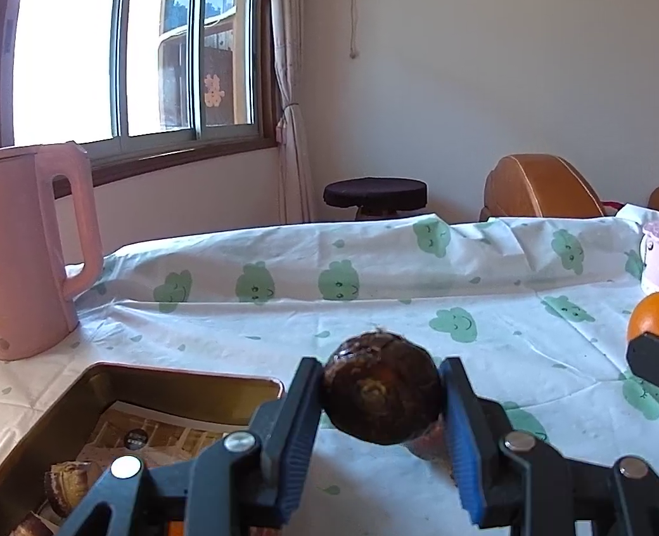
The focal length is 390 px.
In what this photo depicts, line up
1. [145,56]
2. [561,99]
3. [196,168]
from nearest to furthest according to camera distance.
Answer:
[145,56] < [196,168] < [561,99]

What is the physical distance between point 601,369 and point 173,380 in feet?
1.03

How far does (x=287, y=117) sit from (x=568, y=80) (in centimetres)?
181.1

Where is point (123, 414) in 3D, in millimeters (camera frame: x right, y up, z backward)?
(-152, -103, -238)

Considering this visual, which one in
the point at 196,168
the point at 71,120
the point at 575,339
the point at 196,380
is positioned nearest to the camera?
the point at 196,380

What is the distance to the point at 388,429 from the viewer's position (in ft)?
0.34

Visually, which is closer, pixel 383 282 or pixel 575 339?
pixel 575 339

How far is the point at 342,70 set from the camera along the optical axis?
2.36m

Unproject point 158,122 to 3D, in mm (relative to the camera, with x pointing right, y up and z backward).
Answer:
(-783, 638, -1530)

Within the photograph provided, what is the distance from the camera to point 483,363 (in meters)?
0.28

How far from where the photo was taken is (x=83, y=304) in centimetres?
41.6

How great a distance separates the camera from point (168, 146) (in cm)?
156.0

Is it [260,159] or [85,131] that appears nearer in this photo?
[85,131]

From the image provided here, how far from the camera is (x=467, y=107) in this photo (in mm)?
2202

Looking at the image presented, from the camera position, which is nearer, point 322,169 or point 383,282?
point 383,282

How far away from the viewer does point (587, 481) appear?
59 mm

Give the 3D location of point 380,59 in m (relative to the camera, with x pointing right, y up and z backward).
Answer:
(0.299, 1.370, -2.269)

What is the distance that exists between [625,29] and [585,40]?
35.0 cm

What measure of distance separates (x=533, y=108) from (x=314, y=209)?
157.8cm

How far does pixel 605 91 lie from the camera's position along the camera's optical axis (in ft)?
6.04

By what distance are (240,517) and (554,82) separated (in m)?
2.67

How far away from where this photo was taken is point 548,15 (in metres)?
1.80

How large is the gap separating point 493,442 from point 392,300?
32.8 cm
